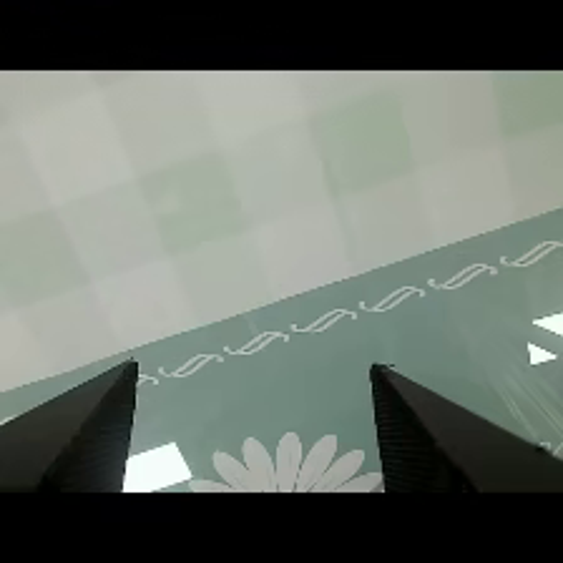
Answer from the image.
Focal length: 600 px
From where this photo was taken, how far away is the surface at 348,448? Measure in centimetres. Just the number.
32.8
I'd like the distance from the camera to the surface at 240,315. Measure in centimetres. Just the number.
29.4
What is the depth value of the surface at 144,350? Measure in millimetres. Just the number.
299
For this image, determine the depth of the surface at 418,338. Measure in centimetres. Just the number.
30.3
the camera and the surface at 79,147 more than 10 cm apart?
Yes
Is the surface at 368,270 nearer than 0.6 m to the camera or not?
Yes
